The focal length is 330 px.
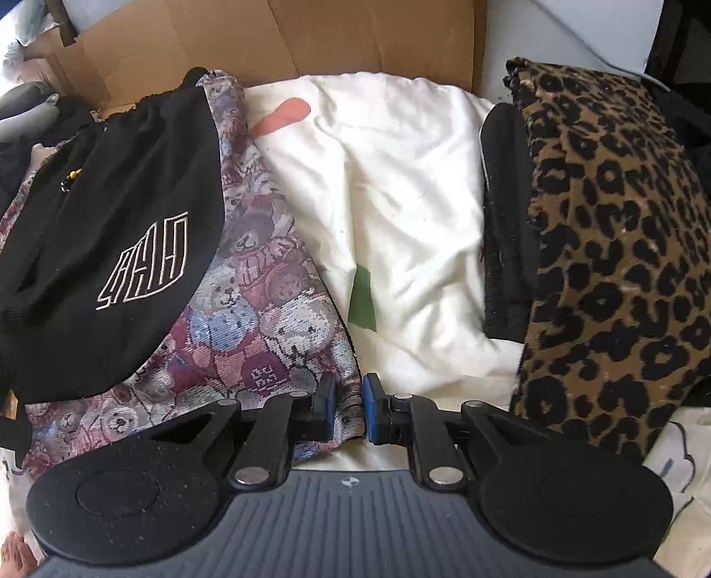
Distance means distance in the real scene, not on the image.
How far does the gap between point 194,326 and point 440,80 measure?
333mm

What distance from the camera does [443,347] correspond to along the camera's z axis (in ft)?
0.575

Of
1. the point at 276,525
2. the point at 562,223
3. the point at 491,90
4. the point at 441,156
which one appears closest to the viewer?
the point at 276,525

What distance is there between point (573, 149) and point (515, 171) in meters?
0.066

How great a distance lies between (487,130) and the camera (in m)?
0.227

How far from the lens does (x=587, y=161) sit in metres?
0.131

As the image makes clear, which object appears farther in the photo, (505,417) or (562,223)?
(562,223)

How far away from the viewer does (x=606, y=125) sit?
138 mm

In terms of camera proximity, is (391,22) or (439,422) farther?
(391,22)

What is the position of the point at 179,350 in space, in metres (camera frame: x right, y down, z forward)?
(-0.105, 0.029, 0.187)

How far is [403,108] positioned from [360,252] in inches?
6.16

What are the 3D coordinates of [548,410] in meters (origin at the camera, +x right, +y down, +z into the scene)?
(0.098, 0.053, 0.138)

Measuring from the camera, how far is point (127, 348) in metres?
0.191

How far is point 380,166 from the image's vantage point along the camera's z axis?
23.8 cm

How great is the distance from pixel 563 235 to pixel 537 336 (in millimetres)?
52

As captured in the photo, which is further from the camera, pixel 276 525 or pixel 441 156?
pixel 441 156

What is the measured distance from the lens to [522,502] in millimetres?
45

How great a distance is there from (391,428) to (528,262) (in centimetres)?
12.8

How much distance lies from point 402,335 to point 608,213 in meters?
0.131

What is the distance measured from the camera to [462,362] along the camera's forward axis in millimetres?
171

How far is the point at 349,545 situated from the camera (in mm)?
40

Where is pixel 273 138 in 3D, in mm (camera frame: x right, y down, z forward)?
(-70, -153, 278)

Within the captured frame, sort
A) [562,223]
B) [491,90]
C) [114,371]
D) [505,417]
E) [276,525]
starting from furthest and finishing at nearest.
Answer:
[491,90], [114,371], [562,223], [505,417], [276,525]
